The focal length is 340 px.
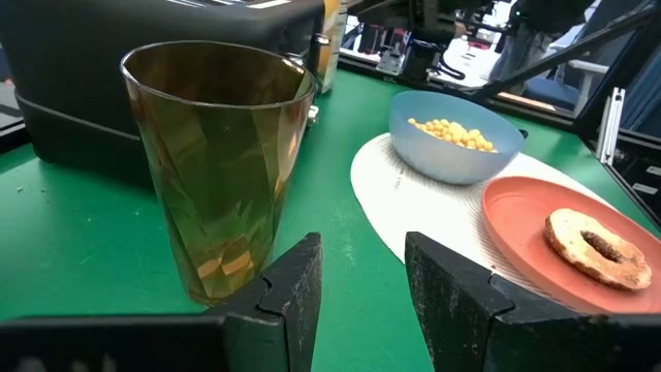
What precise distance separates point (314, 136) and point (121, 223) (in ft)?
0.835

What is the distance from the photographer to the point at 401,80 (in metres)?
0.715

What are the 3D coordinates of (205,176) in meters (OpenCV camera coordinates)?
(-0.059, -0.006, 0.153)

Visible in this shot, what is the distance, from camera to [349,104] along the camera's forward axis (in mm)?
571

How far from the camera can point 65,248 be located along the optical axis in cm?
24.4

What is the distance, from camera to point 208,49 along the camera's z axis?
0.188m

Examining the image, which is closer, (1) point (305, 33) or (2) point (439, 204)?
(1) point (305, 33)

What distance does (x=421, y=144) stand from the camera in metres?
0.379

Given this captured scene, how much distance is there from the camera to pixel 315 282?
0.286 ft

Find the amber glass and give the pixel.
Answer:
[216,155]

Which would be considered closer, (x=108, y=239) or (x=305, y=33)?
(x=108, y=239)

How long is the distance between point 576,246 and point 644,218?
0.753 ft

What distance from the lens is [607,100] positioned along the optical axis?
2.100ft

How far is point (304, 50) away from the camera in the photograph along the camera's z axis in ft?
1.111

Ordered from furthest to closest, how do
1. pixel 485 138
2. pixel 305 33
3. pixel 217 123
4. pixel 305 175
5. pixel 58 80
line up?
pixel 485 138
pixel 305 175
pixel 305 33
pixel 58 80
pixel 217 123

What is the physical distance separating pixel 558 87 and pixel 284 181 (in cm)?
283.4

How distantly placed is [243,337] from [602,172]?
2.320ft

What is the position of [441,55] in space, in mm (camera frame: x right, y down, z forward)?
(227, -282, 699)
